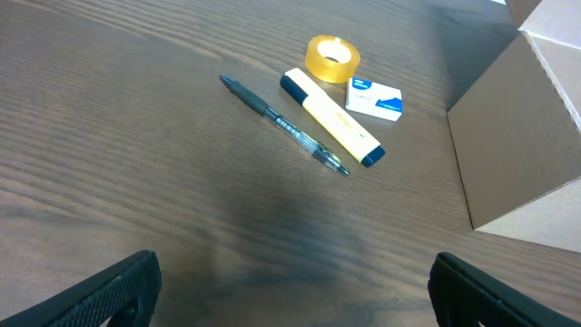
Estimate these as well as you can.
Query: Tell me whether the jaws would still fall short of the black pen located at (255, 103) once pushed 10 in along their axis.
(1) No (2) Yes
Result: 1
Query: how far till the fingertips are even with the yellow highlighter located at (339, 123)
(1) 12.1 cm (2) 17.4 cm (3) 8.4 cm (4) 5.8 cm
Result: 2
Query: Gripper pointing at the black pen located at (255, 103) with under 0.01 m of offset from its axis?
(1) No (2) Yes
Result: 1
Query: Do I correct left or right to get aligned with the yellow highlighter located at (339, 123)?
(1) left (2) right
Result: 2
